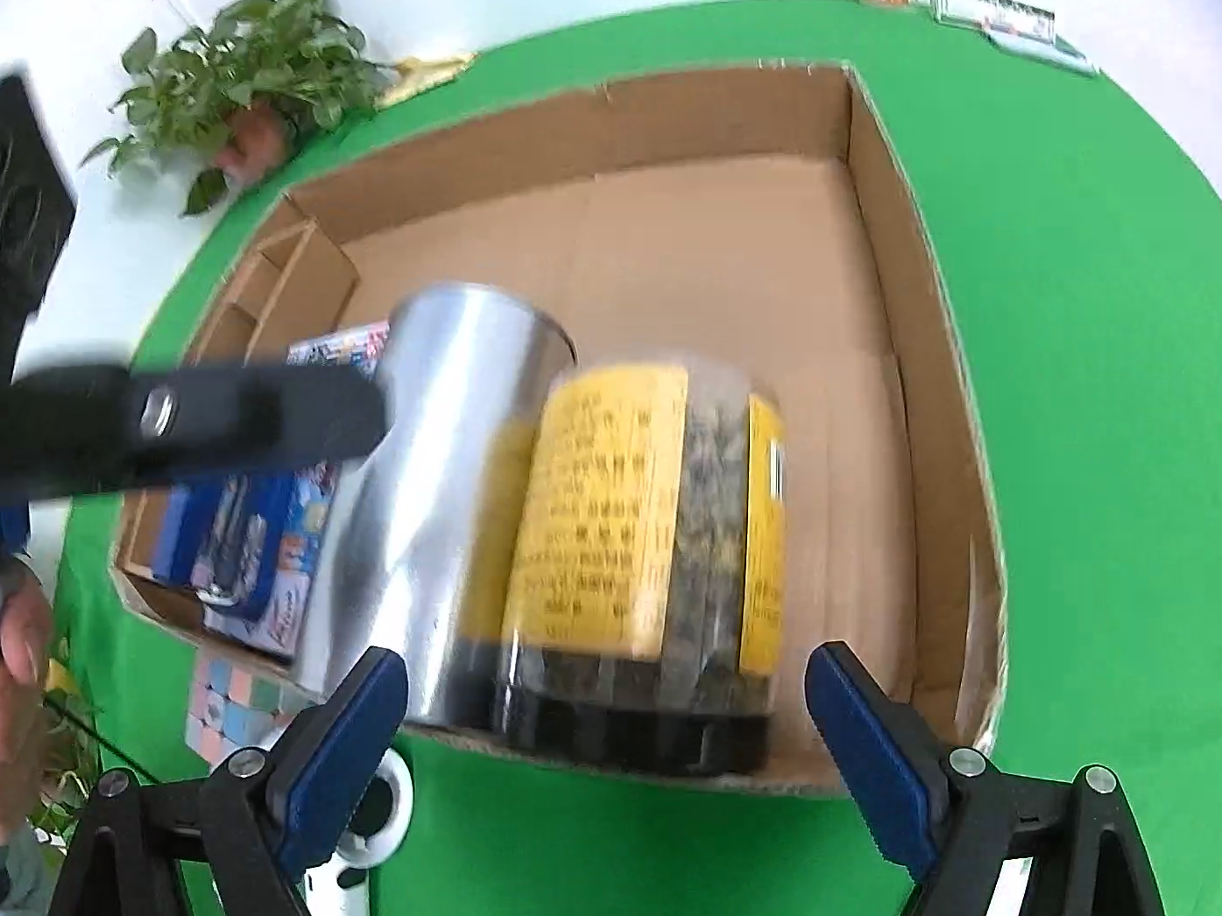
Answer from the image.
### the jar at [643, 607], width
0.078 metres

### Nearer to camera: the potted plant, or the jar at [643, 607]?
The jar

